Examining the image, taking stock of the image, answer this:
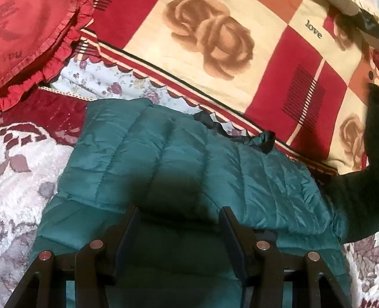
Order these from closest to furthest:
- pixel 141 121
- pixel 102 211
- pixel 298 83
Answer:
pixel 102 211
pixel 141 121
pixel 298 83

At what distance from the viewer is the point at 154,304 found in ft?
0.340

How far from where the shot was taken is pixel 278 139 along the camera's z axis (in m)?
0.382

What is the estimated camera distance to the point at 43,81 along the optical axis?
0.888ft

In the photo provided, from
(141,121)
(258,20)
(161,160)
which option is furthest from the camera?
(258,20)

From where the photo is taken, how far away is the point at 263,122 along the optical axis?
366mm

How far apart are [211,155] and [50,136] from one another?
25.5cm

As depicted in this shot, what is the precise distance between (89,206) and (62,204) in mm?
29

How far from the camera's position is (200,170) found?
194 mm

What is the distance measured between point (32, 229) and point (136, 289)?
127 mm

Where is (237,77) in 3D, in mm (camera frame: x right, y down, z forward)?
(97, -154, 335)

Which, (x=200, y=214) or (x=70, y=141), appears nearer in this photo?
(x=200, y=214)

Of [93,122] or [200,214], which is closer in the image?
[200,214]

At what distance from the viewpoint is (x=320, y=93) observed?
0.364 m

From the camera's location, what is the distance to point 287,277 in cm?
6.2

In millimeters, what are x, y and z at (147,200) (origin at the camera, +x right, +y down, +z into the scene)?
(-37, 41, 156)

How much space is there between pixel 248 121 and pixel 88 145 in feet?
0.995

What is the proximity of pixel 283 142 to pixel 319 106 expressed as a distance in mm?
152

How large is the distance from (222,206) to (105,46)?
34.6cm

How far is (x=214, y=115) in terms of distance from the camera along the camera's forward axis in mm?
355

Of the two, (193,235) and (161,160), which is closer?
(193,235)

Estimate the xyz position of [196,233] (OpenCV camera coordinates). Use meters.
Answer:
(0.007, 0.076, 0.162)

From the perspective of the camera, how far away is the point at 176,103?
339 millimetres
